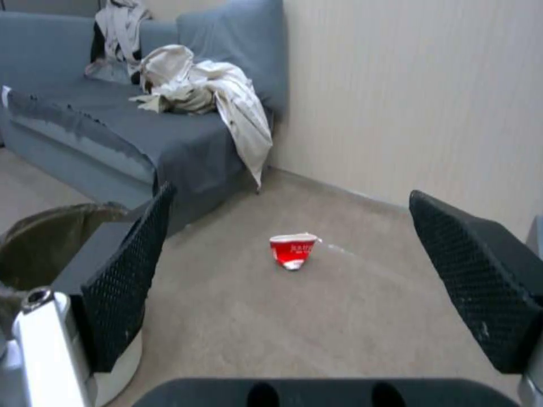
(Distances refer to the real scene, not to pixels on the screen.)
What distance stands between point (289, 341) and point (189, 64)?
108.1 cm

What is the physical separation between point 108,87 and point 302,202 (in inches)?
46.22

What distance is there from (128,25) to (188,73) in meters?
0.670

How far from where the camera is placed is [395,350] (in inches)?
27.96

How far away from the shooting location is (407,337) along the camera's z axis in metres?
0.743

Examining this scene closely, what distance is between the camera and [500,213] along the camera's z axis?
1.125m

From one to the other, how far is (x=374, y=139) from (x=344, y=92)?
21.6cm

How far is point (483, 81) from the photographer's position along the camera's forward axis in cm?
104.2

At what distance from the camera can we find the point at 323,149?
1436mm

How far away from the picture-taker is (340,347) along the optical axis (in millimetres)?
711

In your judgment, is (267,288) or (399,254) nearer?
(267,288)

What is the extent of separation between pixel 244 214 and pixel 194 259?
0.307 m

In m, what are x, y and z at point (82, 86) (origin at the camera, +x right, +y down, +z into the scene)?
(-1.045, -0.498, 1.507)

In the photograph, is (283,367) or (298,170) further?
(298,170)

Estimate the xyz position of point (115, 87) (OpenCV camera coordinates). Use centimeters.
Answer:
(-88.2, -50.3, 154.2)

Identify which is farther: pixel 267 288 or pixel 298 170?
pixel 298 170

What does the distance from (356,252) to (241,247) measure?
43.0 cm

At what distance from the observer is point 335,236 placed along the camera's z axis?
111.5 cm

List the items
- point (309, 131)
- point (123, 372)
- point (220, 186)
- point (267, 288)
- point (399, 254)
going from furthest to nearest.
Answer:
point (309, 131), point (220, 186), point (399, 254), point (267, 288), point (123, 372)

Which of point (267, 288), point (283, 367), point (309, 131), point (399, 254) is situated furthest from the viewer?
point (309, 131)

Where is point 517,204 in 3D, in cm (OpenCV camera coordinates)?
(97.1, -0.6, 109.0)

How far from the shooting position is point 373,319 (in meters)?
0.791

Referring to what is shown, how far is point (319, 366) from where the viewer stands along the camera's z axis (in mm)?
670
